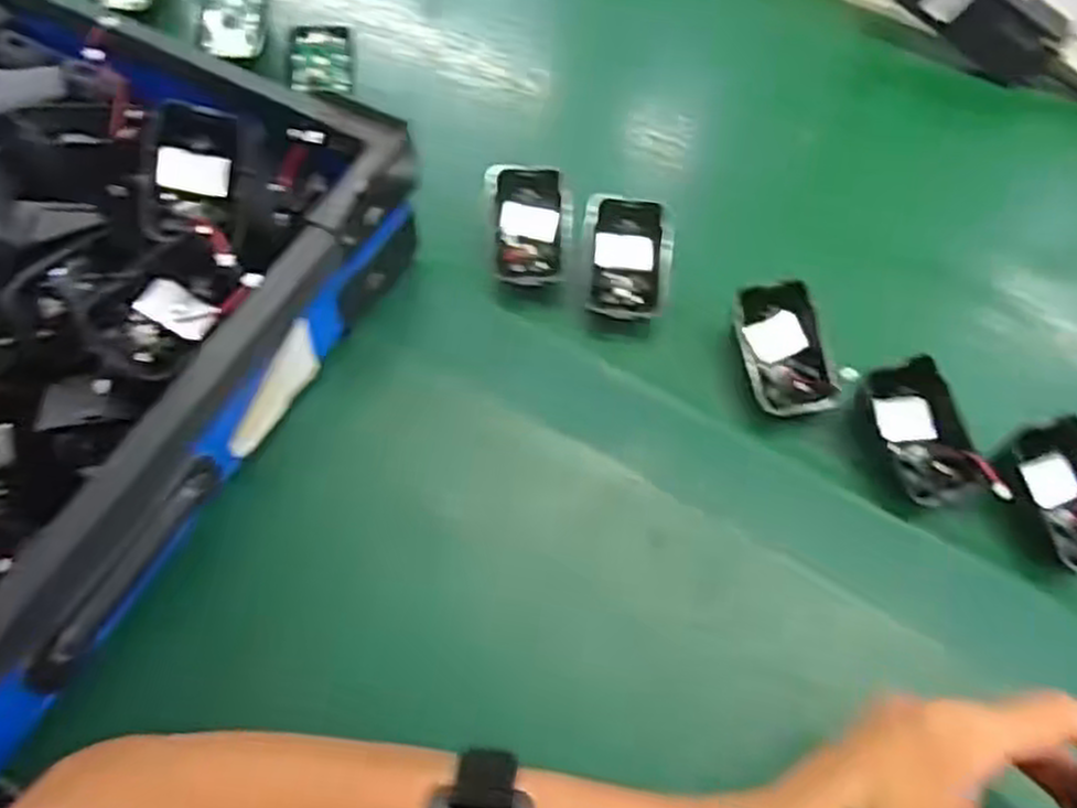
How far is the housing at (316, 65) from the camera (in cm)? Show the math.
Edge pixels: (319, 25), (319, 94)
Actual span ≈ 4.5 cm
Apparent span = 94 − 25 = 69 px
Focal length ≈ 850 px
Depth = focal length × actual span ÷ apparent span = 850 × 4.5 ÷ 69 = 55.4 cm
